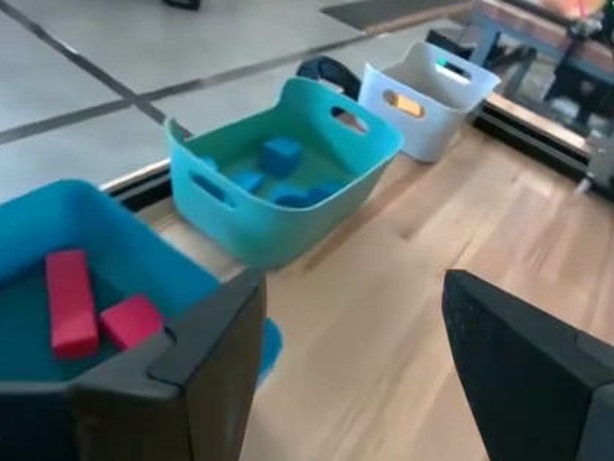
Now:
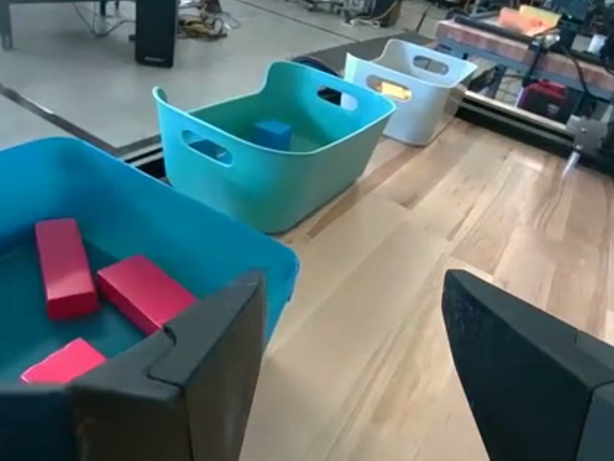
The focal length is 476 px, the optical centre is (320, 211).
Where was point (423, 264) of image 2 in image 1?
[412, 304]
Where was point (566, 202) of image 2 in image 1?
[567, 237]
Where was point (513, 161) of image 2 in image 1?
[522, 185]
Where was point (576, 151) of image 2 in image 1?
[588, 178]
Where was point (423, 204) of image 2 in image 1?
[421, 236]
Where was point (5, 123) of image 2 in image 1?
[29, 60]
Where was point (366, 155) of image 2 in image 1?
[369, 188]
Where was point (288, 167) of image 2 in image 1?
[287, 220]
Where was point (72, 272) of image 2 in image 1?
[77, 313]
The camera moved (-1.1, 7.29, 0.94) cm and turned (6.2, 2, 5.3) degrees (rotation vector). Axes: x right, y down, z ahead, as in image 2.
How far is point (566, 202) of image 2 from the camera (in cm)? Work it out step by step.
Match in image 1: (567, 237)
Lens distortion: small
With the camera's turn undone = (567, 237) rotated by (-6.2, -2, -5.3) degrees = (552, 266)
Shift in y = 266 − 202 = 64 px
Pixels from centre = 266 − 211 = 55 px
Depth = (focal length × move down − pixels from centre × move ahead) ÷ shift = (476 × 7.29 − 55 × 0.94) ÷ 64 = (3470.04 − 51.7) ÷ 64 = 3418.34 ÷ 64 = 53.4 cm
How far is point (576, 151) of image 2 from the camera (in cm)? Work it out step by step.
Match in image 1: (588, 178)
Lens distortion: small
With the camera's turn undone = (588, 178) rotated by (-6.2, -2, -5.3) degrees = (564, 206)
Shift in y = 206 − 151 = 55 px
Pixels from centre = 206 − 211 = -5 px
Depth = (focal length × move down − pixels from centre × move ahead) ÷ shift = (476 × 7.29 − (-5) × 0.94) ÷ 55 = (3470.04 − (-4.7)) ÷ 55 = 3474.74 ÷ 55 = 63.2 cm
